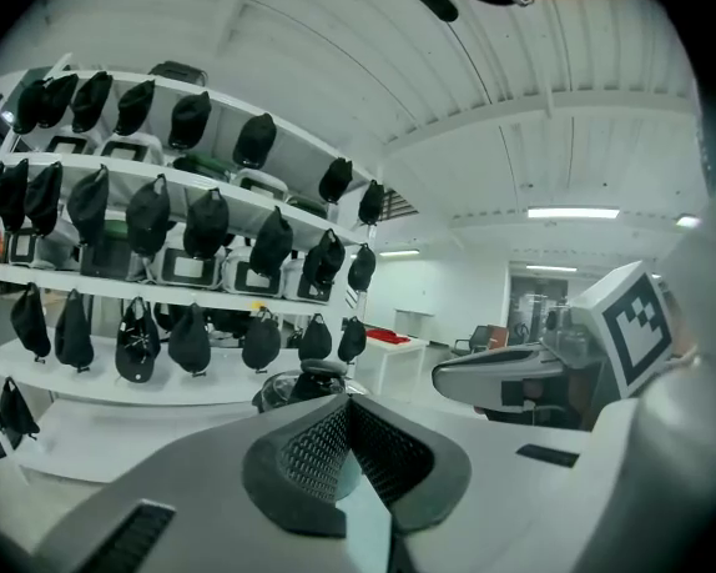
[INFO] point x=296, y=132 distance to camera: 0.757 meters
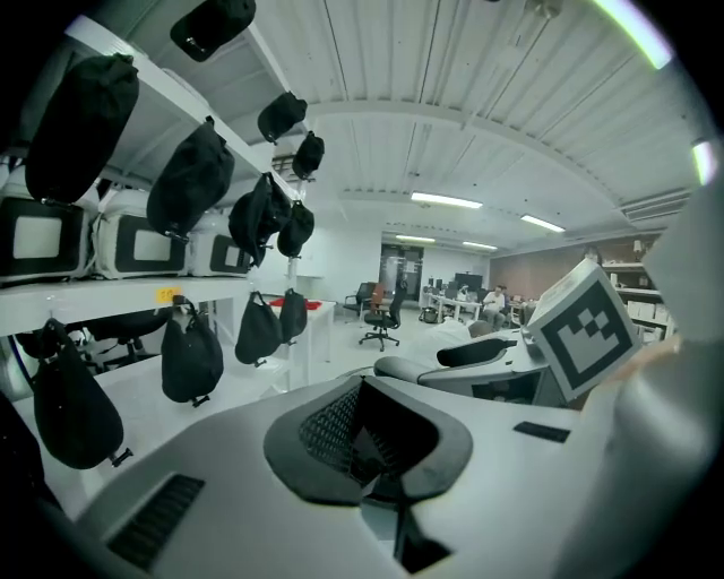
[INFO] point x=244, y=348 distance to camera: 0.482 meters
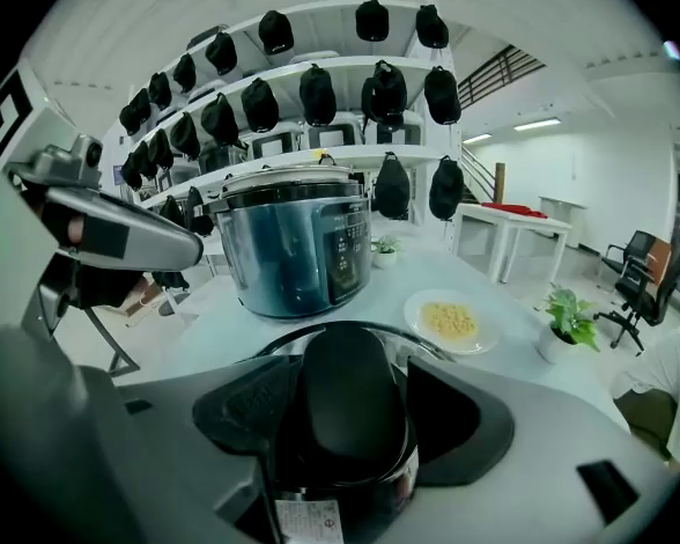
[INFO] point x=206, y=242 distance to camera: 0.878 meters
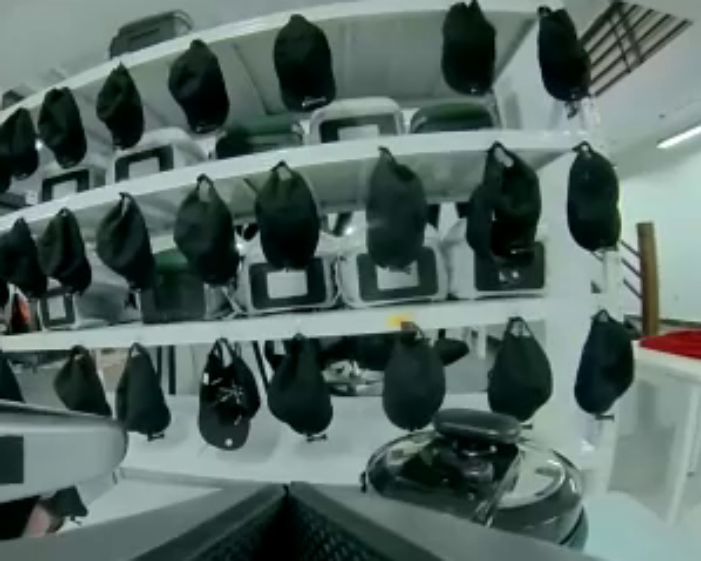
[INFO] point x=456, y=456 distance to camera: 0.347 meters
